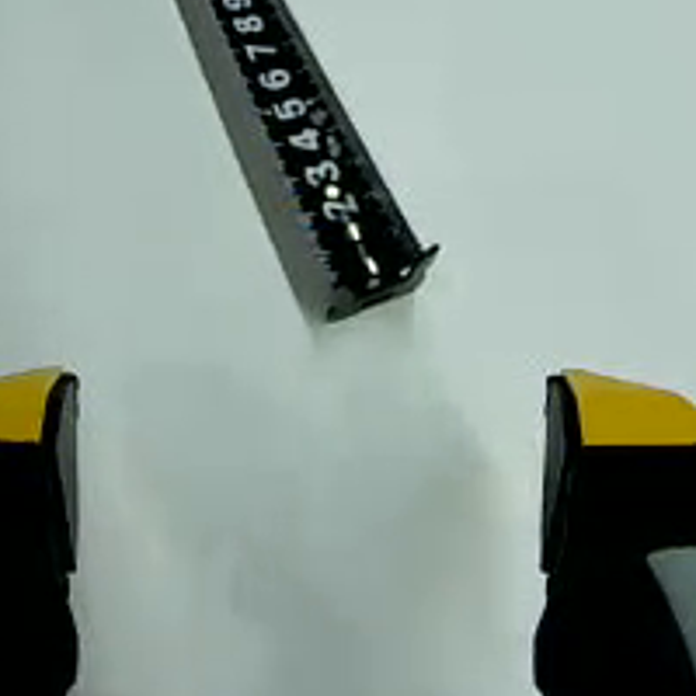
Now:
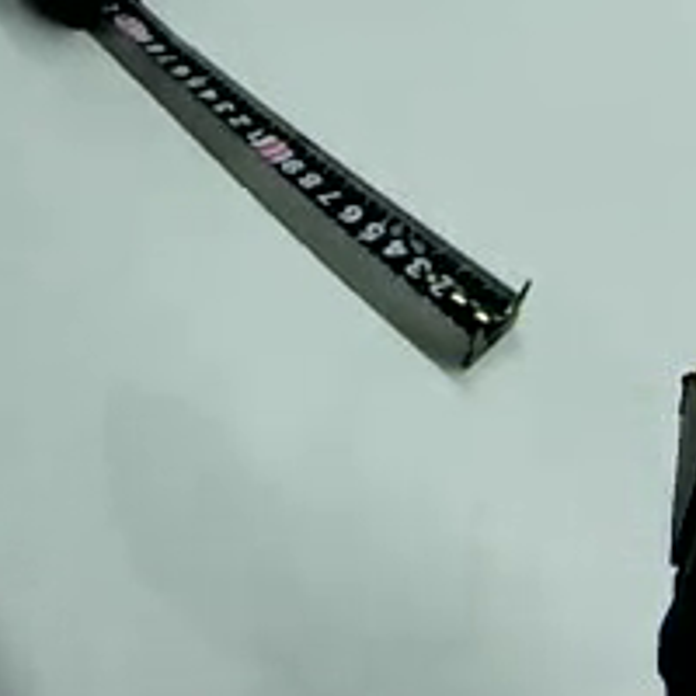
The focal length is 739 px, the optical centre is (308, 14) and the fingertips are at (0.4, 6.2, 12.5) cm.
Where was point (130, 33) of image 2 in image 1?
out of view
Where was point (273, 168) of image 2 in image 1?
out of view
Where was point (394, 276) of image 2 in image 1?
[286, 177]
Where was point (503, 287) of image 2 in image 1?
[410, 239]
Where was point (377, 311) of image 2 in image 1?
[261, 214]
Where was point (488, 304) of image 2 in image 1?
[385, 254]
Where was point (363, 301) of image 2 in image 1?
[251, 194]
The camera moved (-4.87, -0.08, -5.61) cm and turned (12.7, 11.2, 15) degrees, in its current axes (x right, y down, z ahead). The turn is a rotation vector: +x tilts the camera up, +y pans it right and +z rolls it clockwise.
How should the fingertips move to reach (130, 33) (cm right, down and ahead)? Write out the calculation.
Match in image 1: out of view, so can't triangulate
Depth ≈ 31.5 cm
Right of the camera ≈ -7.8 cm
Down from the camera ≈ 0.8 cm
From the fingertips = (right, down, depth) - fingertips = (-7.8, 0.8, 31.5) - (0.4, 6.2, 12.5) = (-8.2, -5.4, 19.0) cm
If I closed now, would that point be between the fingertips? no
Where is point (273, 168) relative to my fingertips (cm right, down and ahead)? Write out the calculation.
Match in image 1: out of view, so can't triangulate
Depth ≈ 25.2 cm
Right of the camera = (x - centre x) × depth / focal length = (273 - 308) × 25.2 / 739 = -1.2 cm
Down from the camera = (y - centre y) × depth / focal length = (168 - 14) × 25.2 / 739 = 5.3 cm
From the fingertips = (right, down, depth) - fingertips = (-1.2, 5.3, 25.2) - (0.4, 6.2, 12.5) = (-1.6, -0.9, 12.7) cm
If I closed now, would that point be between the fingertips? no
